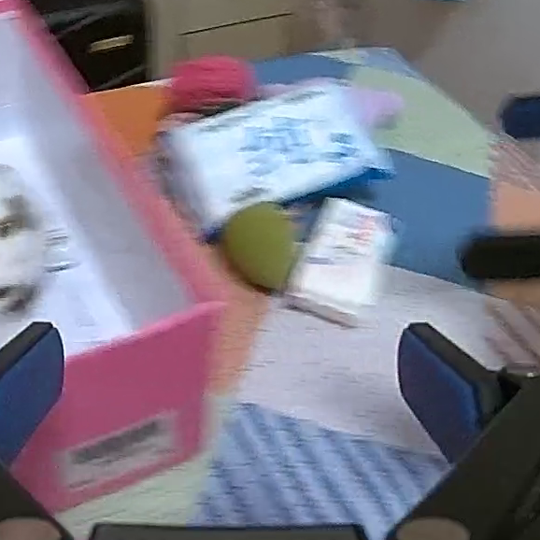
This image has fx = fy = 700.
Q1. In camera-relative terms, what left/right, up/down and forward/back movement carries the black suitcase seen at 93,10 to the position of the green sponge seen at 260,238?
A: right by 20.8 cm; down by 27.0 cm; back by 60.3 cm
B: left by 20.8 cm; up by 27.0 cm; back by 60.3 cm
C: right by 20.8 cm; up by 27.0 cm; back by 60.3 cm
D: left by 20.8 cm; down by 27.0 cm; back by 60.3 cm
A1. A

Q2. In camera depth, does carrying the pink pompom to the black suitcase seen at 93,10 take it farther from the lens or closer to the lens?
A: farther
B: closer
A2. A

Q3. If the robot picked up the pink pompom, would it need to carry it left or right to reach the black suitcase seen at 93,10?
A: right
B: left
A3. B

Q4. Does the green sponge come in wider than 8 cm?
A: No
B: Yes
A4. A

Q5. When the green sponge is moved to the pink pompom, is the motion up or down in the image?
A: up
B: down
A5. A

